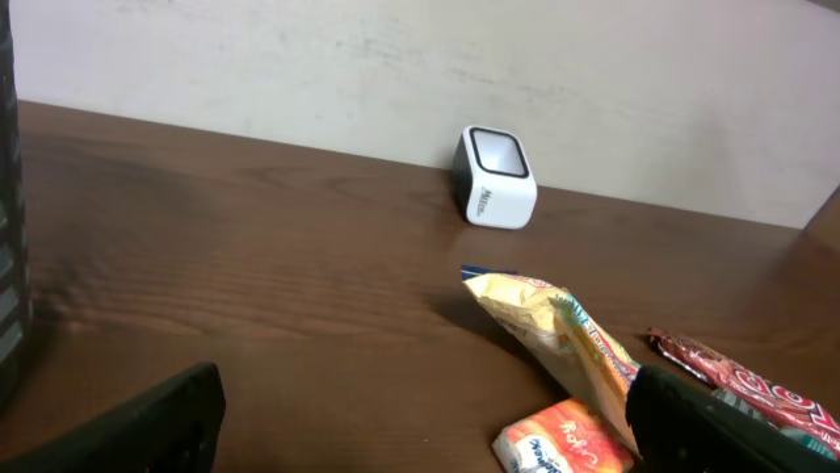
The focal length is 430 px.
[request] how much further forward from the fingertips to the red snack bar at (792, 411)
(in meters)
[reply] ~0.187 m
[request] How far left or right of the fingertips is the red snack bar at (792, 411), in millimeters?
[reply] right 314 mm
